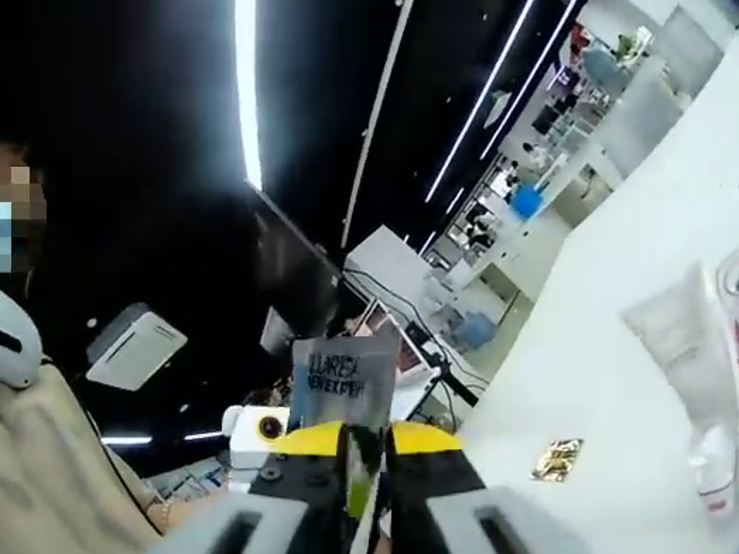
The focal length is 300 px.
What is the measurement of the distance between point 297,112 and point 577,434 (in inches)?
104.09

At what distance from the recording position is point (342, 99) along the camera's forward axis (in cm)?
241.9

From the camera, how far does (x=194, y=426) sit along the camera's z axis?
3.762 meters

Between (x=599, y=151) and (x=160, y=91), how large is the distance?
288.6 centimetres

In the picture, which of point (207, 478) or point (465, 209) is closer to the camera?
point (207, 478)

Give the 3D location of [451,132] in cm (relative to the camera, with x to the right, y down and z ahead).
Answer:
(133.8, -238.3, 433.5)

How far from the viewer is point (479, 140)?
16.989ft

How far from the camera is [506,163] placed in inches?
199.73

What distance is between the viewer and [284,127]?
2.229 meters

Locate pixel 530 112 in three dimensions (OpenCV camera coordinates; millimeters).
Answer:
(2963, -3074, 4287)

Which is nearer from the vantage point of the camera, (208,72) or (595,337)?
(595,337)

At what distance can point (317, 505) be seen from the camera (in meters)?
0.061

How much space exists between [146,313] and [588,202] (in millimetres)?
4547

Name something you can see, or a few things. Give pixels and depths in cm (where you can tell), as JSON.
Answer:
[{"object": "gold sachet", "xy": [557, 460], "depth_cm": 26.9}, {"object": "white tube", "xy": [687, 348]}, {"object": "flat grey tube", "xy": [341, 380]}]

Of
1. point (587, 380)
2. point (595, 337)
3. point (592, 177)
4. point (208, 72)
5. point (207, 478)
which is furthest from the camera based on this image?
point (207, 478)

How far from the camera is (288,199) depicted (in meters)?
3.047

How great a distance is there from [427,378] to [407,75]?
317.7cm

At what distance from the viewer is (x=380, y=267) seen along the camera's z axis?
15.213ft
